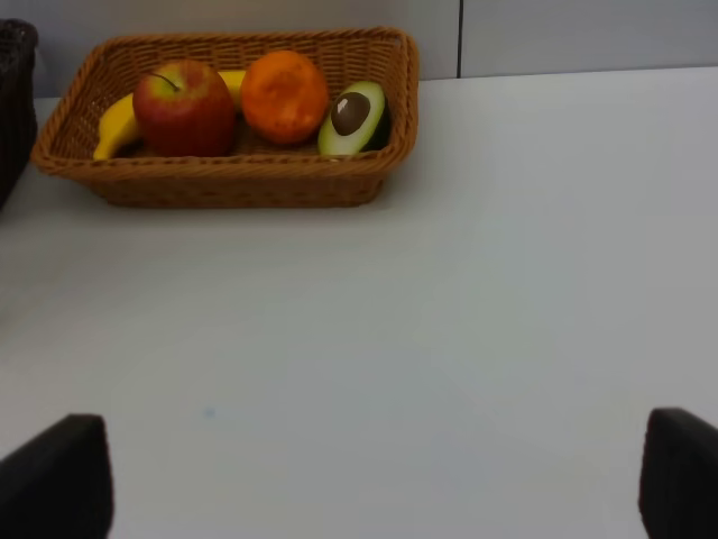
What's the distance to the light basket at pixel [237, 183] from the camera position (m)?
0.516m
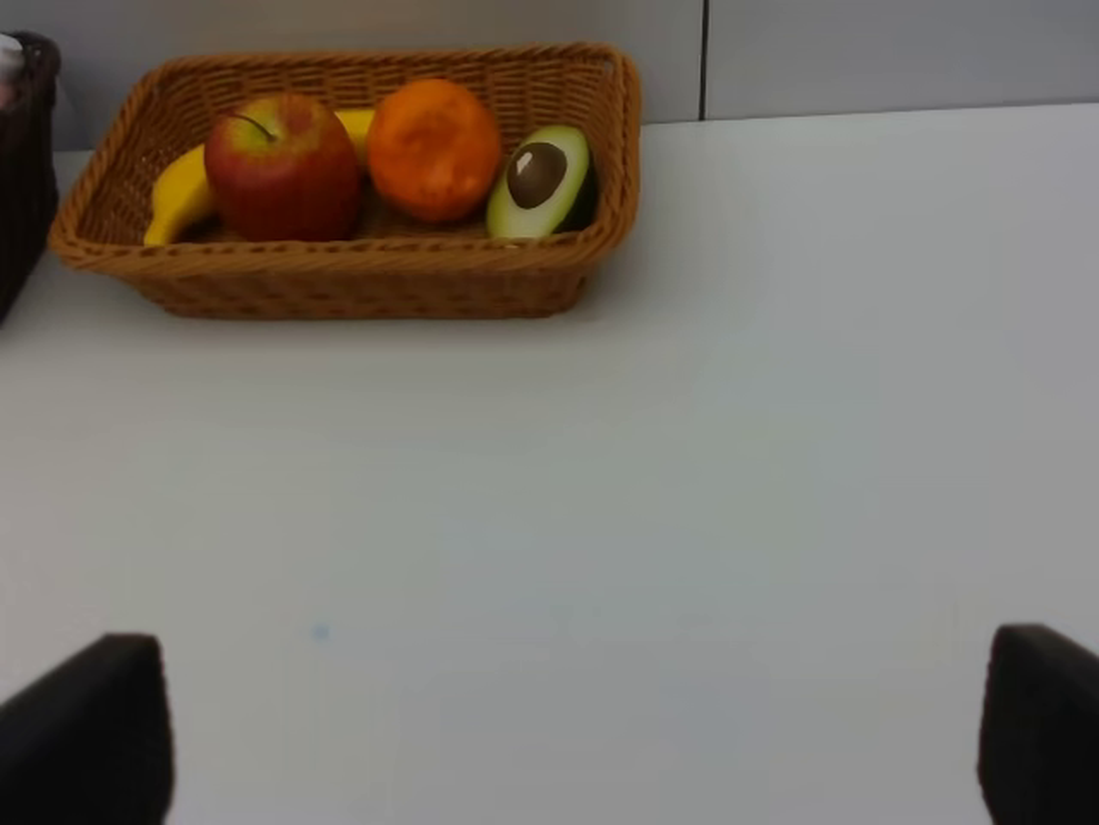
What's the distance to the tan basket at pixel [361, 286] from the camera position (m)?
0.521m
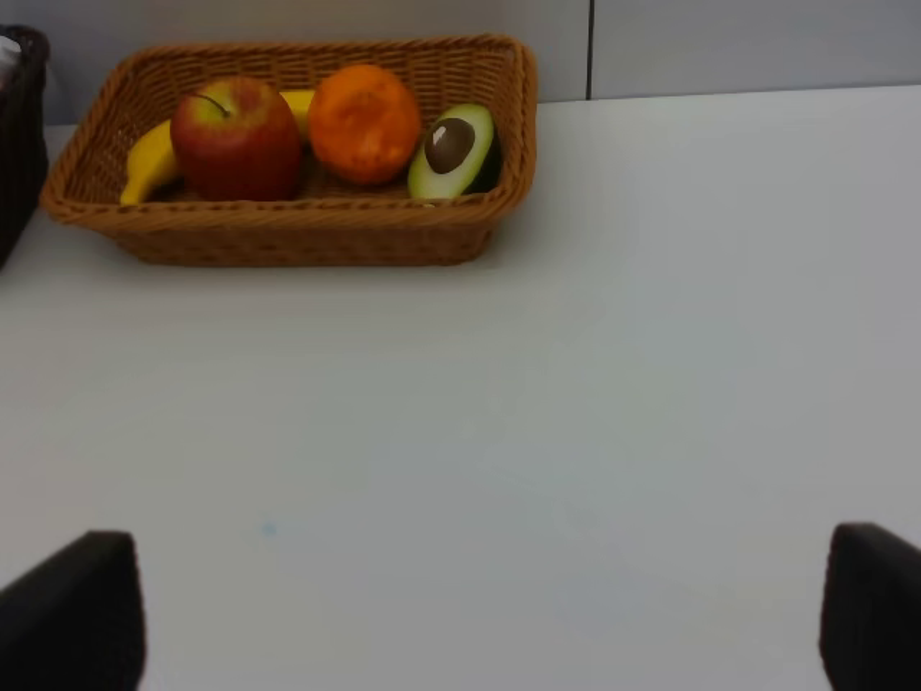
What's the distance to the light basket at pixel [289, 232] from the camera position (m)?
0.512m
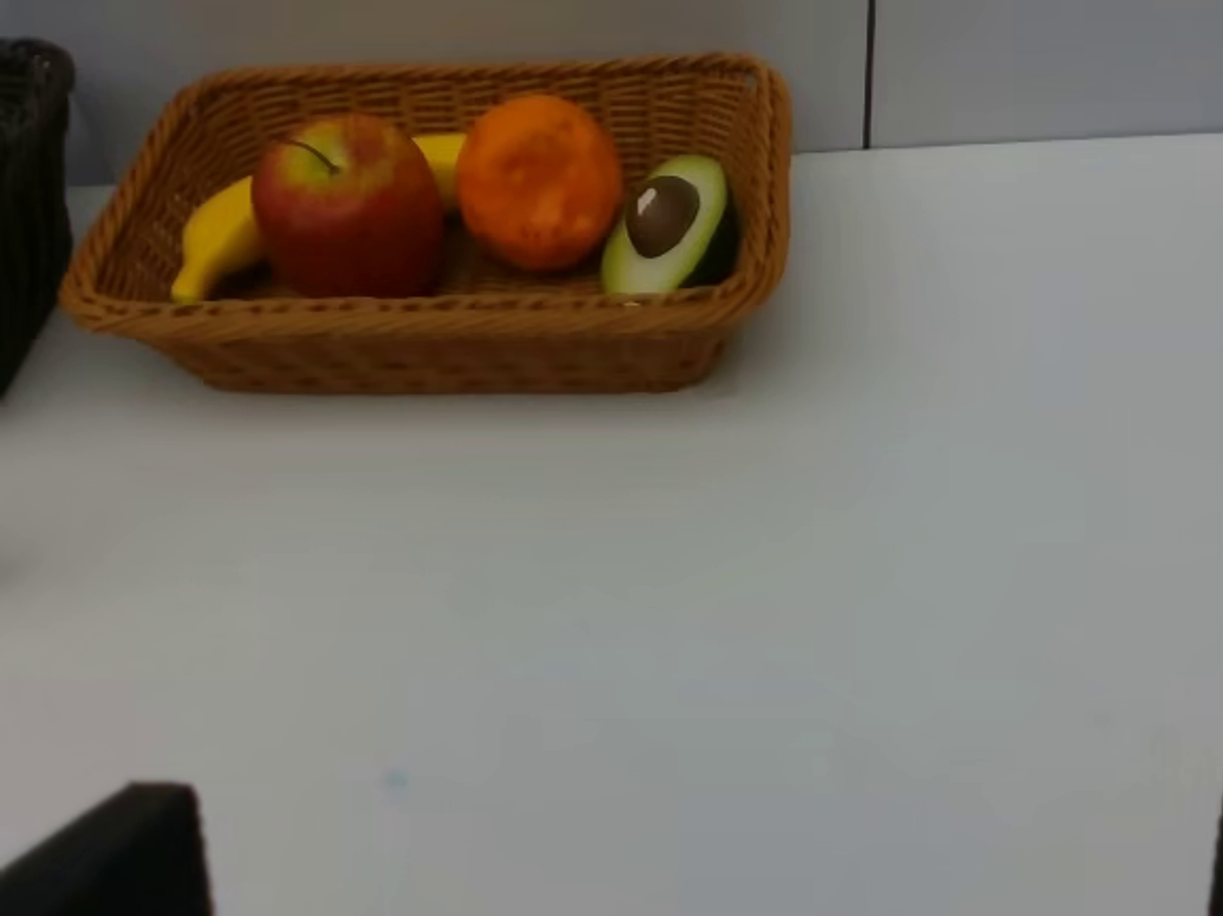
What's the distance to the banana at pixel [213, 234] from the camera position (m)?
0.557m
